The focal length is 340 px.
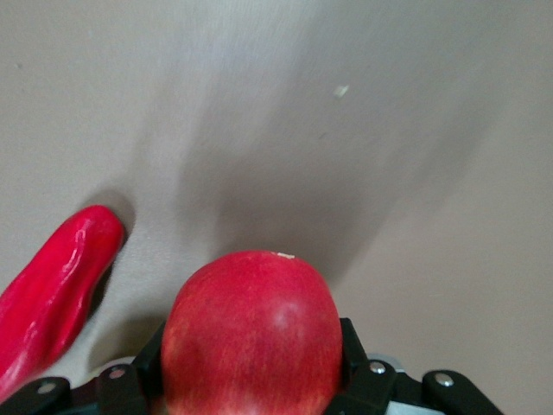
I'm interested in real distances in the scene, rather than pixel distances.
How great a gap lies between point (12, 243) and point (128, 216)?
6.2 cm

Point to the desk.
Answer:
[371, 130]

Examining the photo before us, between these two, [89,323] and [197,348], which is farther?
[89,323]

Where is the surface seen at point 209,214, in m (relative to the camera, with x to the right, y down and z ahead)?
(-0.037, 0.003, 0.177)

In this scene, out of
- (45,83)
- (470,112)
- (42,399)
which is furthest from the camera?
(470,112)

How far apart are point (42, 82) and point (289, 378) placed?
0.168 meters

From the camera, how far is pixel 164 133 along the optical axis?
0.540ft

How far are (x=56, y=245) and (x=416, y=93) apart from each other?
0.619 ft

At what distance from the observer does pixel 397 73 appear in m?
0.168

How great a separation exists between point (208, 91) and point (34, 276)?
116mm

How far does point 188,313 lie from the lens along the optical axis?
0.125m

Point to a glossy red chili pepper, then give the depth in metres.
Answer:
(54, 290), 0.148 metres

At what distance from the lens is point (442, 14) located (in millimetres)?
163

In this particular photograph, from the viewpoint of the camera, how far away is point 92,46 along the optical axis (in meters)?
0.152

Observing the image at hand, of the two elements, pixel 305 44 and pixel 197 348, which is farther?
pixel 305 44

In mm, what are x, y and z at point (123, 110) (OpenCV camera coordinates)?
(-75, -48, 160)

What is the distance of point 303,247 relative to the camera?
0.187 metres

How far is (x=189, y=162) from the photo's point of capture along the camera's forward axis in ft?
0.555

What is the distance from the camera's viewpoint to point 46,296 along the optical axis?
148 mm

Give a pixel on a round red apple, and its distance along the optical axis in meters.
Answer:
(253, 335), 0.119 meters
